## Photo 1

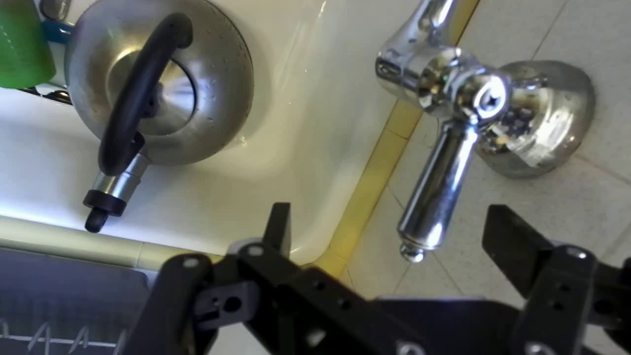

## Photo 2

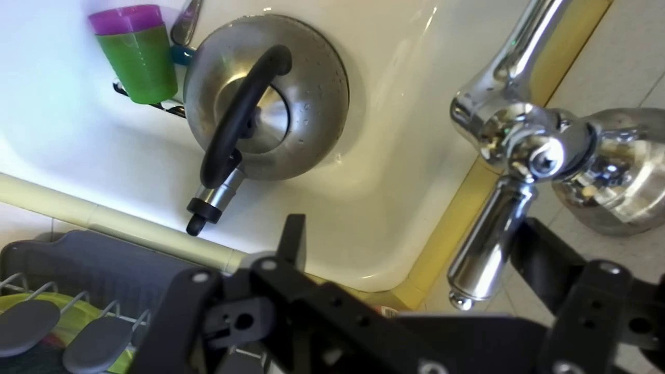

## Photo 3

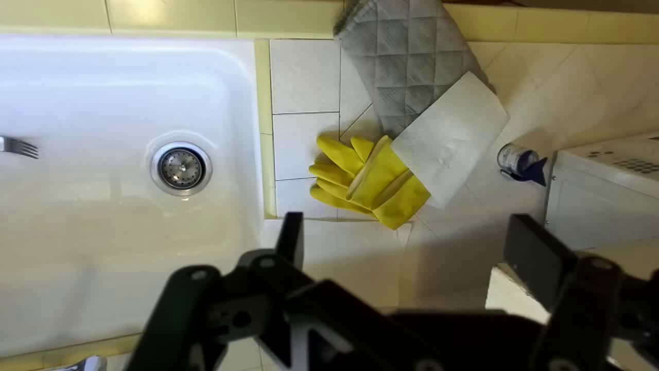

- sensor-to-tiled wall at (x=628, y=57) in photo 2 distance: 242 mm
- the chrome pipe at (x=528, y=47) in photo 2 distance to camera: 176 mm
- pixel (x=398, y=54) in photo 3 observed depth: 572 mm
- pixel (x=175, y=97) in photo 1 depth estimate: 330 mm
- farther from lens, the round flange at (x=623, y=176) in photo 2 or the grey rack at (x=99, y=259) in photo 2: The grey rack
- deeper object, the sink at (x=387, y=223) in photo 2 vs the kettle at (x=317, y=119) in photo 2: The sink
